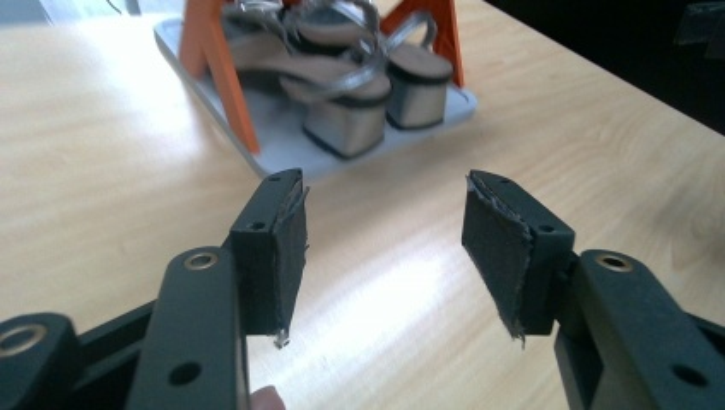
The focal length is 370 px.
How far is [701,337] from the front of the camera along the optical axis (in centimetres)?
5.4

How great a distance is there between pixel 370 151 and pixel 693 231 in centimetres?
29.1

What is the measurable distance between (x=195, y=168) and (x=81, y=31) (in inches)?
8.76

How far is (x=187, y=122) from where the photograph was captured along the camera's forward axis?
11.66 inches

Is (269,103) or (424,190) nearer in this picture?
(424,190)

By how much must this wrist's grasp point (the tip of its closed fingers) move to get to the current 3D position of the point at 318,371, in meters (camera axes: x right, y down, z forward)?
(-0.027, 0.090, 0.083)

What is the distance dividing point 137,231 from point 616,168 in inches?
16.35

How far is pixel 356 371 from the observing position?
0.636ft

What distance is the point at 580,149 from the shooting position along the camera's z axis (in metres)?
0.375

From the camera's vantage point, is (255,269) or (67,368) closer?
(67,368)

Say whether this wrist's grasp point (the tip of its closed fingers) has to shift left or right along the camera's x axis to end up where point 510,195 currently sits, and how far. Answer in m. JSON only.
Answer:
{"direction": "right", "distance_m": 0.033}

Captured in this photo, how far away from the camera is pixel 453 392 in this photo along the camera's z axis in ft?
0.643

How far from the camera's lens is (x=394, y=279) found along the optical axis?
0.235 m

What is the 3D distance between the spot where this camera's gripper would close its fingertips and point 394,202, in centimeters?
17.3

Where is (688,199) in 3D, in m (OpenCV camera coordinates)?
(0.311, -0.006, 0.351)

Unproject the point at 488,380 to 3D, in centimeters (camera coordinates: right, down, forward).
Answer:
(6.9, 9.6, 20.3)

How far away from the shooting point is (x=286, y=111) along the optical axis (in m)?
0.313

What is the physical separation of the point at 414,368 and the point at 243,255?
0.155m

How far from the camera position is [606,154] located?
1.240ft

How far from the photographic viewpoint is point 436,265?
0.248 meters

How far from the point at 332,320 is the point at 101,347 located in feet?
0.501

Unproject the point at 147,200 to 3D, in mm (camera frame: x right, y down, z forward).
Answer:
(-140, -3, 240)

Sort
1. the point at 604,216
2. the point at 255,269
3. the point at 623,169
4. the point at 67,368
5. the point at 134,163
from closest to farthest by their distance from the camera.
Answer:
the point at 67,368, the point at 255,269, the point at 134,163, the point at 604,216, the point at 623,169

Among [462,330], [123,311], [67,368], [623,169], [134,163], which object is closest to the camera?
[67,368]

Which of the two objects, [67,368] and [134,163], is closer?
[67,368]

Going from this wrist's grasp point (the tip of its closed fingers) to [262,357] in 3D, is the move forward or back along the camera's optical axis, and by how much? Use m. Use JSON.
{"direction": "forward", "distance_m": 0.082}

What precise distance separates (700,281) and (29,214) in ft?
1.522
